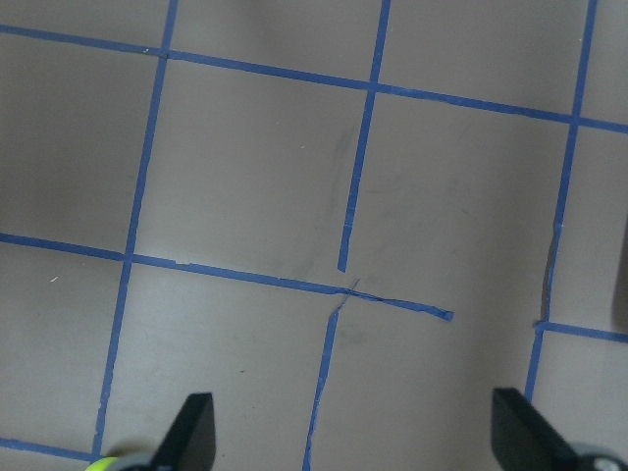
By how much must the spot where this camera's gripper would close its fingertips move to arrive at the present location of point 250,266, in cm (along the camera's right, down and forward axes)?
(-8.7, -2.4, 37.0)

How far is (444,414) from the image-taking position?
0.535m

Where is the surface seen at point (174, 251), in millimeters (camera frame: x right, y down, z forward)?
(-164, 17, 529)

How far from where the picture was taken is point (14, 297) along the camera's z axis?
53.0 cm

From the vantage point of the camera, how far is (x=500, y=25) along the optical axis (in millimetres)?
523

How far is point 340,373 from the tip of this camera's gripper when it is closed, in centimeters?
38.7

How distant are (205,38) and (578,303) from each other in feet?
1.742

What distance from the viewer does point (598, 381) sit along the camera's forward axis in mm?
534

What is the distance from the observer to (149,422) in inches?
21.02

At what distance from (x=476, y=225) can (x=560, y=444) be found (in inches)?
17.40

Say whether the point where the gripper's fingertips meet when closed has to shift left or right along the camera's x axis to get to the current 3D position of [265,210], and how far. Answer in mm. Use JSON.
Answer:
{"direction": "left", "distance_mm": 70}

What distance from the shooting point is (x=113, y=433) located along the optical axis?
0.534m

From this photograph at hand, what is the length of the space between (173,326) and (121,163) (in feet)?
0.650

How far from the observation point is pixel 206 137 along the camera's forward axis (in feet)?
1.726

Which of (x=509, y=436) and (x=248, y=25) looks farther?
(x=248, y=25)

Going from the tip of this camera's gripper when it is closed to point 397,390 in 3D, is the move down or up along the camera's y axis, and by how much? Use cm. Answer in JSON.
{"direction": "down", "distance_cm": 12.2}

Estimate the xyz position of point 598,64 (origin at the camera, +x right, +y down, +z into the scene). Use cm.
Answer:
(32.7, -20.0, 52.4)

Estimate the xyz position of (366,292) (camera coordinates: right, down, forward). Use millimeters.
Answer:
(60, 65, 531)

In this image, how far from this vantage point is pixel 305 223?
52.9 cm

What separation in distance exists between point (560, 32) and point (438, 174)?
8.49 inches

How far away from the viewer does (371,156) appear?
527 mm

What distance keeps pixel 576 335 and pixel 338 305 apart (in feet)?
0.925

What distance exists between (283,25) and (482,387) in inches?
18.91

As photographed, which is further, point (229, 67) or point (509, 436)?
point (229, 67)
